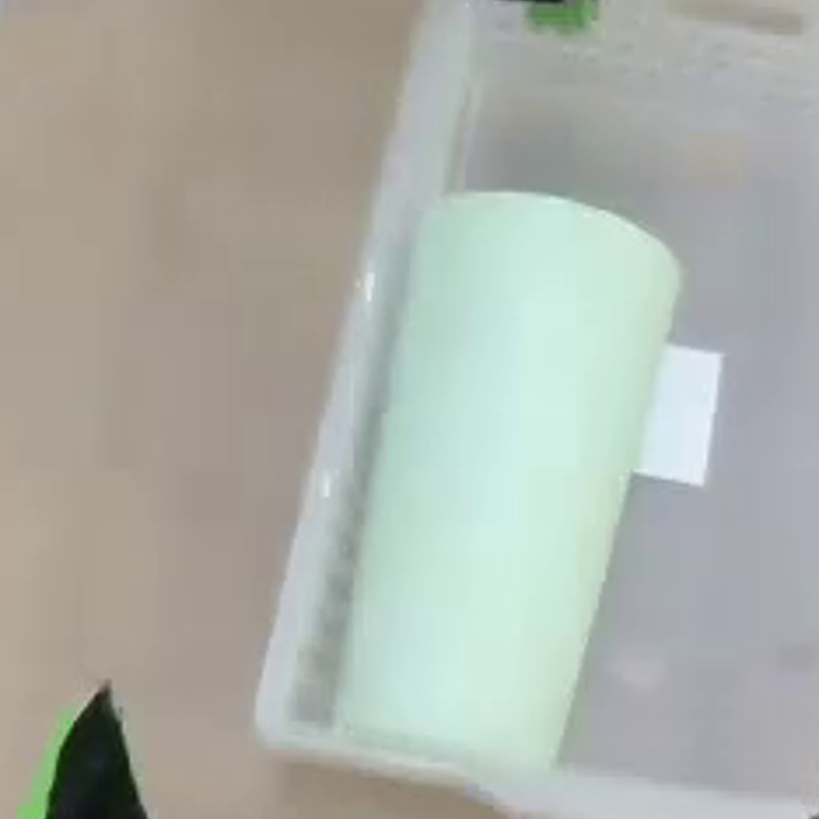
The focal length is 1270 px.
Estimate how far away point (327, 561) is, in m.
0.355
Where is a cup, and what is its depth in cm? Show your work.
Position in the image: (505, 477)
Edge pixels: (444, 750), (561, 199)
Size in the image = sqrt((561 - 444)^2 + (750 - 199)^2) = 563 px
True size ≈ 15.4 cm
Depth = focal length * true size / size in the image = 1270 * 15.4 / 563 = 34.7 cm
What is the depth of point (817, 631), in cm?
40.4
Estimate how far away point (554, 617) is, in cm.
33.2
